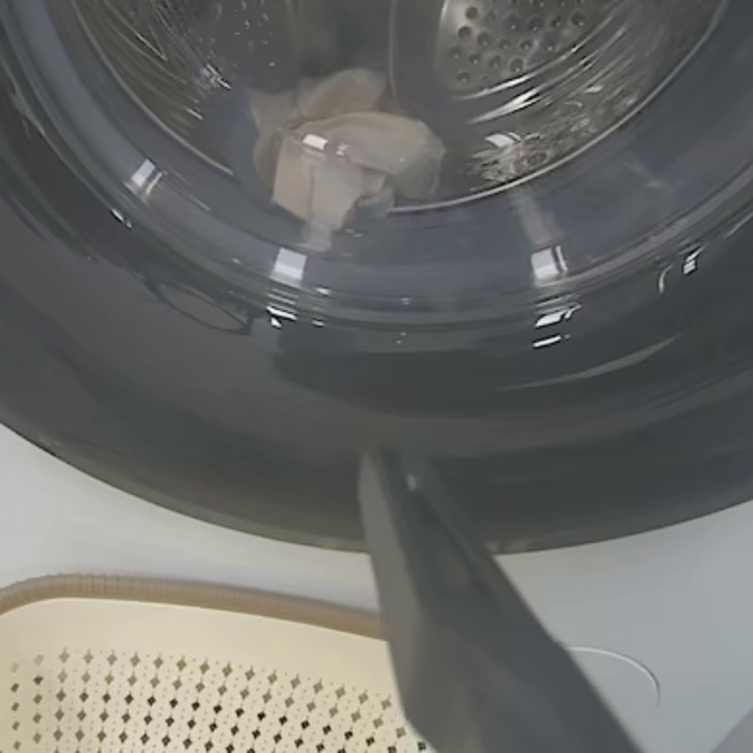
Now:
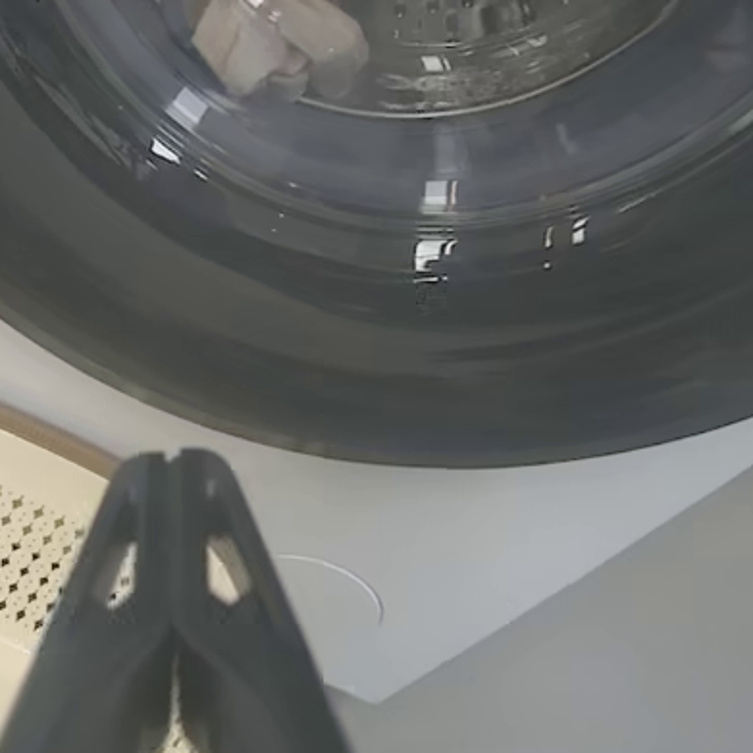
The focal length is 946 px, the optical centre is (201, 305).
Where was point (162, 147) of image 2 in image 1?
[276, 309]
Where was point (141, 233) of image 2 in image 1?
[283, 396]
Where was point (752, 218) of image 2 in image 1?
out of view
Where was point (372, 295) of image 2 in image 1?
[526, 382]
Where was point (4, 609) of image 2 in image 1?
out of view
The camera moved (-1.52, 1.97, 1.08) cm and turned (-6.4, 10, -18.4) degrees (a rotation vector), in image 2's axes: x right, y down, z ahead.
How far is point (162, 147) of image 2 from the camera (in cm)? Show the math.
Same point in image 1: (276, 309)
Lens distortion: small
With the camera's turn undone = (276, 309) rotated by (6.4, -10, 18.4) degrees = (125, 202)
Disparity in y = 202 - 147 = 55 px
Pixels from centre = 202 - 305 = -103 px
Depth = (focal length * move down - pixels from centre * move ahead) / disparity = (946 * 1.97 - (-103) * 1.08) / 55 = (1863.62 - (-111.24)) / 55 = 1974.86 / 55 = 35.9 cm
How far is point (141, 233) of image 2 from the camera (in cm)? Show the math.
Same point in image 1: (283, 396)
Lens distortion: small
With the camera's turn undone = (283, 396) rotated by (6.4, -10, 18.4) degrees = (104, 286)
Disparity in y = 286 - 233 = 53 px
Pixels from centre = 286 - 305 = -19 px
Depth = (focal length * move down - pixels from centre * move ahead) / disparity = (946 * 1.97 - (-19) * 1.08) / 53 = (1863.62 - (-20.52)) / 53 = 1884.14 / 53 = 35.5 cm
